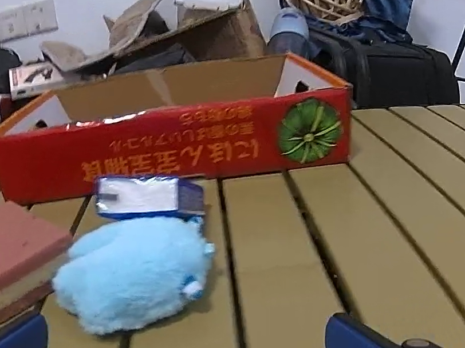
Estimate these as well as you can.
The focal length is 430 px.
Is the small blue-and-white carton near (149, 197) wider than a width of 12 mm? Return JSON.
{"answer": true}
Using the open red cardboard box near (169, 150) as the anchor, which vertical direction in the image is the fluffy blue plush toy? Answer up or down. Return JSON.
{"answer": "down"}
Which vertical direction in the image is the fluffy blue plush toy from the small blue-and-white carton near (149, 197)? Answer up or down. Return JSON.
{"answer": "down"}
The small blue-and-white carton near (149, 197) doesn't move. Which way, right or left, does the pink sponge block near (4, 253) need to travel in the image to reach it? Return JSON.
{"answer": "right"}
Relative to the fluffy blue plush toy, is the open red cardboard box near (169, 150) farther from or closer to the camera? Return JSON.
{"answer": "farther"}
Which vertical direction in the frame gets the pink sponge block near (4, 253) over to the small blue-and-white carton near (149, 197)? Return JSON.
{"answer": "up"}
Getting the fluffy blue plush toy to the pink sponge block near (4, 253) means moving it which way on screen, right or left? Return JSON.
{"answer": "left"}
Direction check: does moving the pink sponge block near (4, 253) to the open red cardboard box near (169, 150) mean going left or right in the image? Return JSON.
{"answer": "right"}
